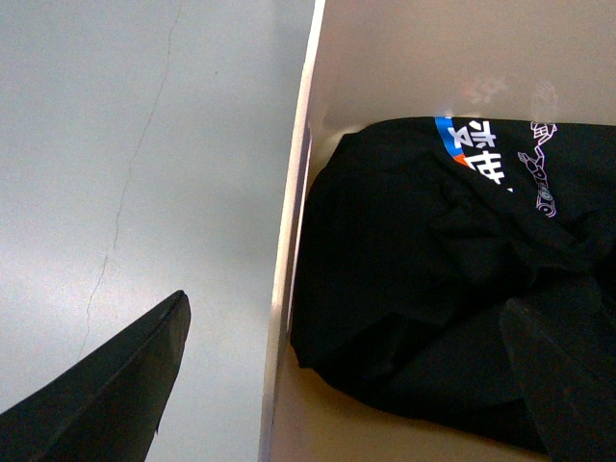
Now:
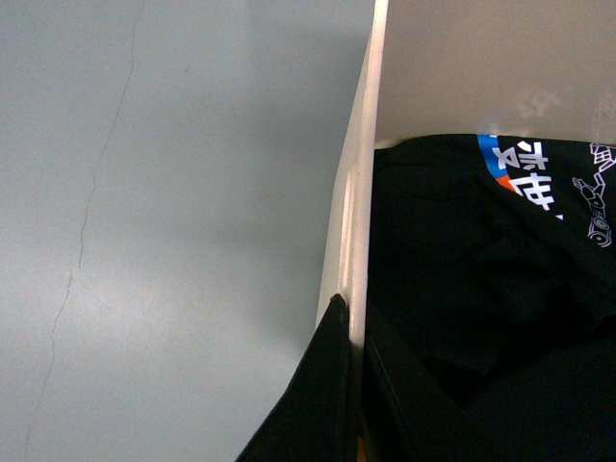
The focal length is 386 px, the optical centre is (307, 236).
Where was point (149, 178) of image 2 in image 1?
[178, 171]
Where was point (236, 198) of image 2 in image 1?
[256, 191]
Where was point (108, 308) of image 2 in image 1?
[138, 286]
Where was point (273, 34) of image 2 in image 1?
[293, 43]
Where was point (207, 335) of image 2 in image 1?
[226, 313]
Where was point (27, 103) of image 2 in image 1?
[72, 102]
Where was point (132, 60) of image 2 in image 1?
[166, 65]
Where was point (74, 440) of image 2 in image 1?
hidden
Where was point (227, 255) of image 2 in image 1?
[247, 242]
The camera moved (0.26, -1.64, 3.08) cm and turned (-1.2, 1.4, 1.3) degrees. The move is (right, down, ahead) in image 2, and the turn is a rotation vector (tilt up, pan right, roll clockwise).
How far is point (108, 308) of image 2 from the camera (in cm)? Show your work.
Match in image 1: (138, 286)
Lens distortion: small
Without the rotation = (138, 286) rotated by (1.2, -1.4, -1.3) degrees = (128, 282)
Parallax in y = 282 − 308 = -26 px
Pixels from centre = 282 − 236 = 46 px
Depth = (focal length × move down − pixels from centre × move ahead) ÷ parallax = (386 × (-1.64) − 46 × 3.08) ÷ (-26) = (-633.04 − 141.68) ÷ (-26) = -774.72 ÷ (-26) = 29.8 cm
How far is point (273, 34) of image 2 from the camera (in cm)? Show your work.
Match in image 1: (293, 43)
Lens distortion: small
Without the rotation = (293, 43) rotated by (1.2, -1.4, -1.3) degrees = (279, 33)
Parallax in x = 279 − 273 = 6 px, too small to triangulate
Estimated depth ≈ 33.3 cm
